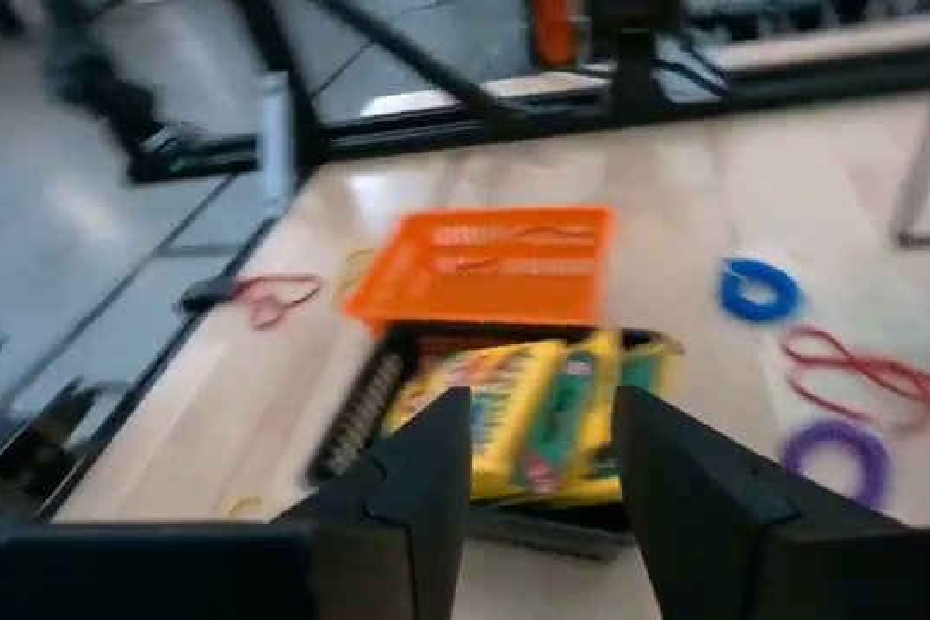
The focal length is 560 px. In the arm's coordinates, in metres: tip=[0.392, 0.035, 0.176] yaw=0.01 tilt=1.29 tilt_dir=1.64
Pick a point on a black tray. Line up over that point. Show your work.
Black tray: pixel (584, 531)
Where the gripper would land: below the picture
Error right in the picture: about 0.003 m
Error up in the picture: about 0.041 m
Picture right, in the arm's axes = (cos(yaw), sin(yaw)) = (cos(0.01), sin(0.01)) = (1.000, 0.010)
Picture up, in the arm's axes = (-sin(yaw), cos(yaw)) = (-0.010, 1.000)
Move = error right * picture right + error up * picture up = 0.003 * (1.000, 0.010) + 0.041 * (-0.010, 1.000) = (0.003, 0.041) m
Target = tip + move = (0.392, 0.035) + (0.003, 0.041) = (0.395, 0.076) m
Distance to move = sqrt(0.003^2 + 0.041^2) = 0.041 m
Lined up already (within 0.02 m)? 0.041 >= 0.02, so no
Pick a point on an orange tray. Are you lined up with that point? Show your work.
Orange tray: pixel (477, 266)
Where the gripper would land: below the picture
Error right in the picture: about -0.047 m
Error up in the picture: about 0.277 m
Picture right, in the arm's axes = (cos(yaw), sin(yaw)) = (cos(0.01), sin(0.01)) = (1.000, 0.010)
Picture up, in the arm's axes = (-sin(yaw), cos(yaw)) = (-0.010, 1.000)
Move = error right * picture right + error up * picture up = -0.047 * (1.000, 0.010) + 0.277 * (-0.010, 1.000) = (-0.050, 0.277) m
Target = tip + move = (0.392, 0.035) + (-0.050, 0.277) = (0.342, 0.312) m
Distance to move = sqrt((-0.050)^2 + 0.277^2) = 0.281 m
Lined up (within 0.02 m)? 0.281 >= 0.02, so no
